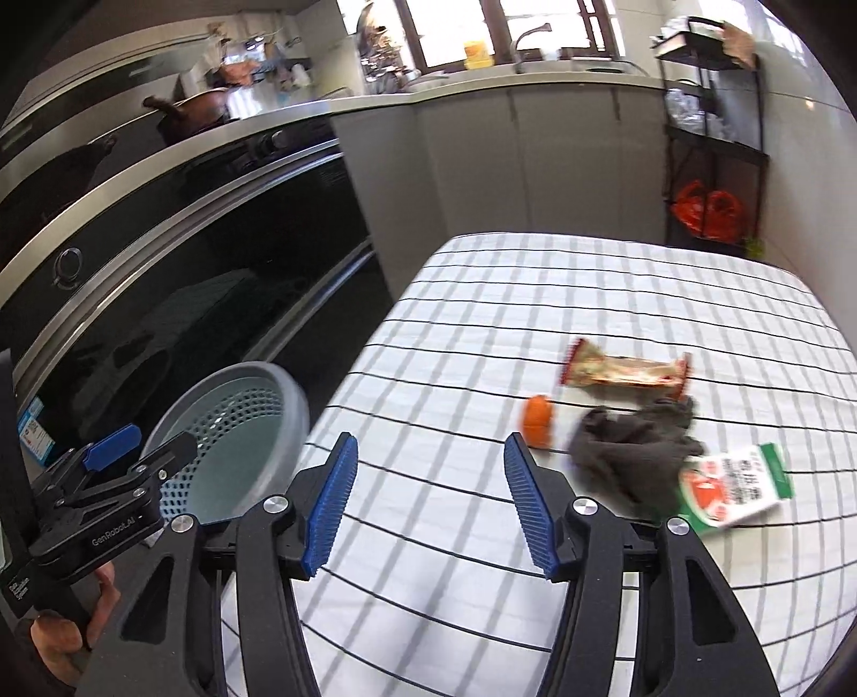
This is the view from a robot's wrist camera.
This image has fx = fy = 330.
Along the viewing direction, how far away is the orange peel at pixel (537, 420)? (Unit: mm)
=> 232 mm
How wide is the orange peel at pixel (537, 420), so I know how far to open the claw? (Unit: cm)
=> 2.5 cm
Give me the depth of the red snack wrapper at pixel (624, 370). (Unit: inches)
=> 9.7 in
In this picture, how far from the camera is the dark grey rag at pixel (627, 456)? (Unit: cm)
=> 16.5 cm
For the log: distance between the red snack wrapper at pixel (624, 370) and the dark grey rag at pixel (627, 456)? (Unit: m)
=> 0.107 m
